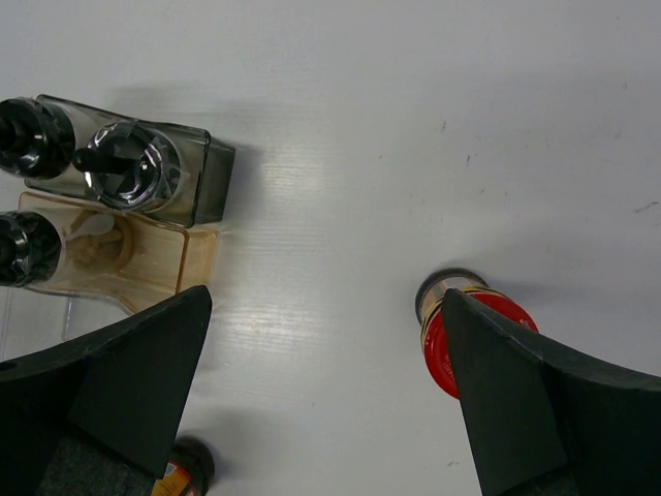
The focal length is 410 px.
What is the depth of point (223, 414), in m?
0.407
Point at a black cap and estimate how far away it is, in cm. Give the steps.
Pixel: (37, 138)
Edges: (37, 101), (37, 178)
Size in pixels = 178 - 101 = 77 px
Real size ~ 5.5 cm
Distance = focal length * real size / size in pixels = 410 * 5.5 / 77 = 29.3 cm
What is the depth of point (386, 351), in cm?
37.7
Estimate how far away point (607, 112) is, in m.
0.334
